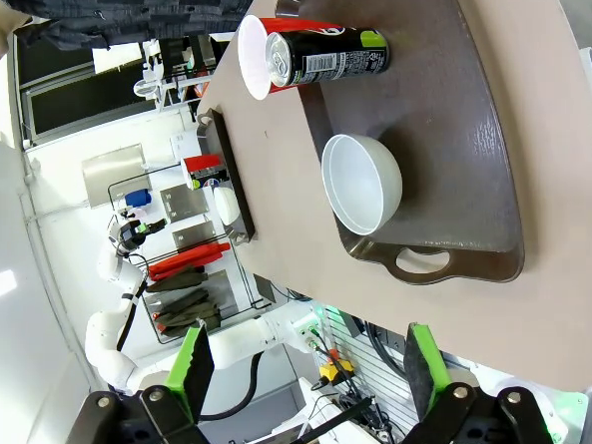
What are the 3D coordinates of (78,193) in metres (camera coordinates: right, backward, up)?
(-2.603, -3.796, 0.363)

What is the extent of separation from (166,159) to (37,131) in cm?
176.1

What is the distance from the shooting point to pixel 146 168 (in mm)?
4110

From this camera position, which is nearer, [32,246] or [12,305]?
[12,305]

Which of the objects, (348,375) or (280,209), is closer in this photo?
(280,209)

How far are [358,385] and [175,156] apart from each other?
12.599ft

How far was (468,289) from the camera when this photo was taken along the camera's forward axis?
34.4cm

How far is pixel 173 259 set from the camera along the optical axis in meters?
4.042

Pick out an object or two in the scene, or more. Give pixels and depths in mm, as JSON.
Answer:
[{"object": "bowl", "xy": [362, 182], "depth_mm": 427}, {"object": "cup", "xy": [250, 59], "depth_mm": 435}, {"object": "can", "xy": [323, 55], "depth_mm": 302}]

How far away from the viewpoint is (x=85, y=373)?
3.592m

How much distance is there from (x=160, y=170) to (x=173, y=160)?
0.201 meters

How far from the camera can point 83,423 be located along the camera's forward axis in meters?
0.080

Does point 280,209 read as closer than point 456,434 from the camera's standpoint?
No

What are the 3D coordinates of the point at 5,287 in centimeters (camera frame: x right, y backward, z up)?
(-262.3, -247.9, -56.6)

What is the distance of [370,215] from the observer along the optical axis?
16.16 inches

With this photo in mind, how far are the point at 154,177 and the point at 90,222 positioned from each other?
963mm

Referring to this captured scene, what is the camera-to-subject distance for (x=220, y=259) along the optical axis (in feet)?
14.789

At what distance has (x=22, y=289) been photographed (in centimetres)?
280.5
